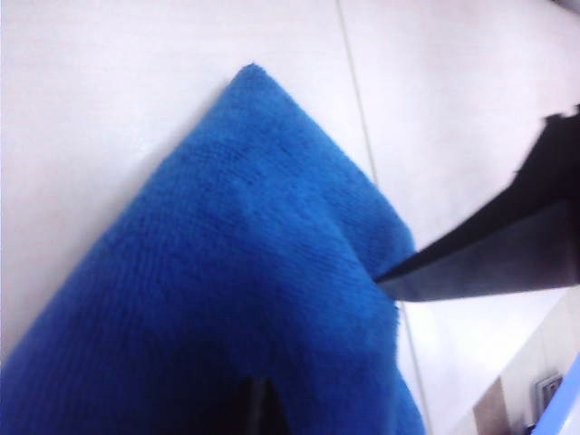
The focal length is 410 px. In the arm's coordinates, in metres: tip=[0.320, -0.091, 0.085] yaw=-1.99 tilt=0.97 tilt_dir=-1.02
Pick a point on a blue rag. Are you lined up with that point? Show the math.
Blue rag: at (232, 274)
Going straight down, the gripper lands at: (218, 374)
Offset right in the picture ≈ 0.004 m
Offset up in the picture ≈ 0.027 m
Picture right, in the arm's axes = (cos(yaw), sin(yaw)) = (cos(-1.99), sin(-1.99)) = (-0.407, -0.913)
Picture up, in the arm's axes = (-sin(yaw), cos(yaw)) = (0.913, -0.407)
Move = offset right × picture right + offset up × picture up = 0.004 × (-0.407, -0.913) + 0.027 × (0.913, -0.407) = (0.023, -0.015) m
Target = tip + move = (0.320, -0.091) + (0.023, -0.015) = (0.343, -0.106) m
Length of the move = √(0.023² + (-0.015)²) = 0.027 m
Lined up (within 0.02 m)? 0.027 ≥ 0.02, so no
